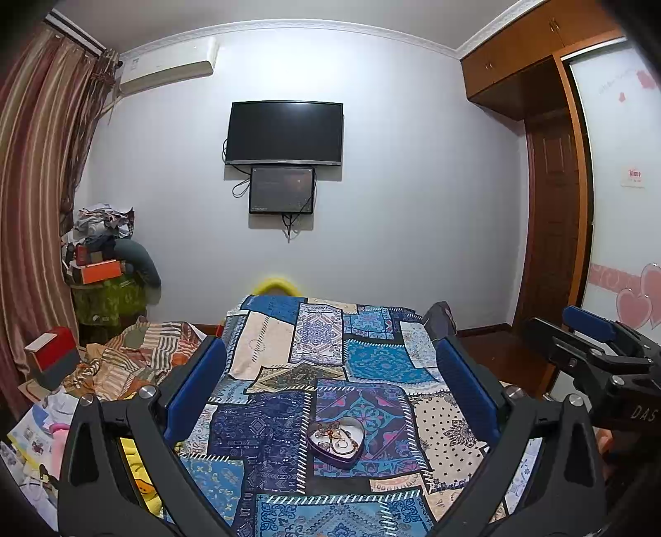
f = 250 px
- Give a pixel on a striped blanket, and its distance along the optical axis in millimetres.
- (x=141, y=355), 790 mm
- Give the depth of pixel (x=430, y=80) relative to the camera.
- 1497 mm
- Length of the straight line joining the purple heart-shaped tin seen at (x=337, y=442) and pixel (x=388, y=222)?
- 1495 mm
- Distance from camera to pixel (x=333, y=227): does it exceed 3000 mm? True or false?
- false
